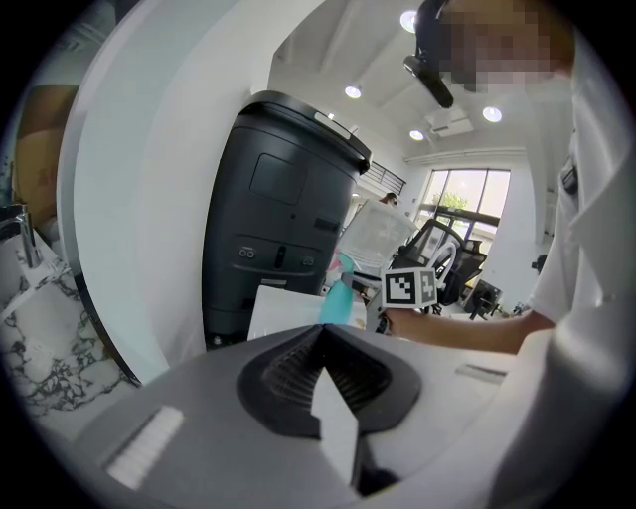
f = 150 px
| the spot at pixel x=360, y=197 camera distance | 585.8 cm |
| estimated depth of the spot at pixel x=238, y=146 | 34.6 cm |
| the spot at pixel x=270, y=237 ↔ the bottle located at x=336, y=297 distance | 28.5 cm |
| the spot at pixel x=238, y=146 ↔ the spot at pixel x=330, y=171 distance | 30.4 cm |
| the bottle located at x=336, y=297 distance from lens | 36.9 cm |
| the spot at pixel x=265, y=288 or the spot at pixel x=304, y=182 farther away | the spot at pixel x=304, y=182 |
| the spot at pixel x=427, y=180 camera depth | 499.1 cm |
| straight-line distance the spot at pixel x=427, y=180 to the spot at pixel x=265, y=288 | 712.0 cm |
